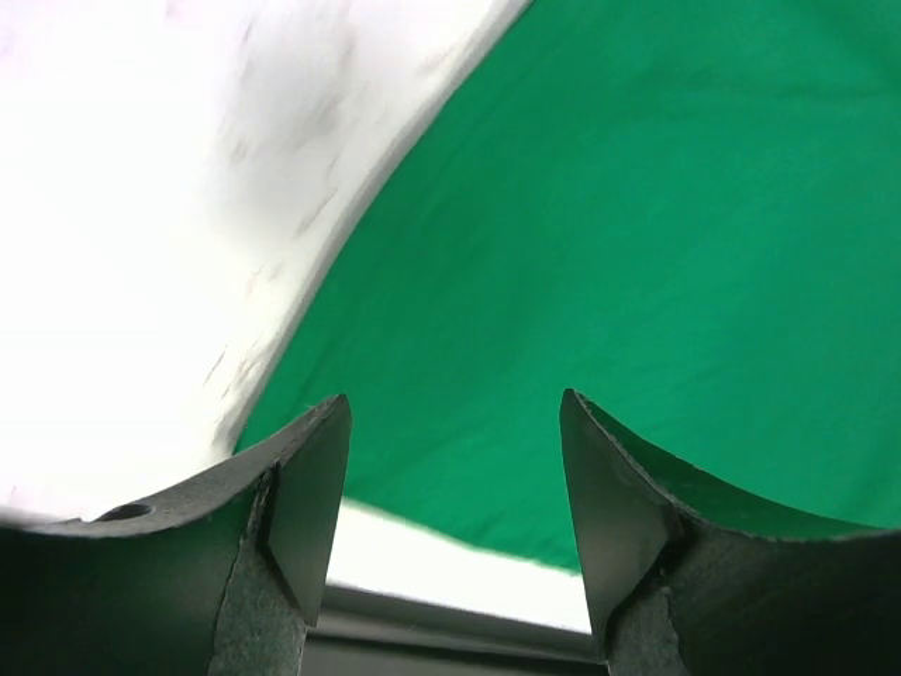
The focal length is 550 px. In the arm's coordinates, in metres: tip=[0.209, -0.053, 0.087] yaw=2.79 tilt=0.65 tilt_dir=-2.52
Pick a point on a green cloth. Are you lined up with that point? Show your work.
Green cloth: at (645, 214)
Spot straight below the gripper: (378, 325)
Gap right in the picture ≈ 0.126 m
Gap up in the picture ≈ 0.036 m
Picture right, in the arm's axes = (cos(yaw), sin(yaw)) = (cos(2.79), sin(2.79)) = (-0.939, 0.344)
Picture up, in the arm's axes = (-sin(yaw), cos(yaw)) = (-0.344, -0.939)
Move = gap right * picture right + gap up * picture up = 0.126 * (-0.939, 0.344) + 0.036 * (-0.344, -0.939) = (-0.131, 0.010) m
New position = tip + move = (0.209, -0.053) + (-0.131, 0.010) = (0.078, -0.043) m
Length of the move = sqrt((-0.131)^2 + 0.010^2) = 0.131 m
Lined up (within 0.02 m)? 0.131 >= 0.02, so no
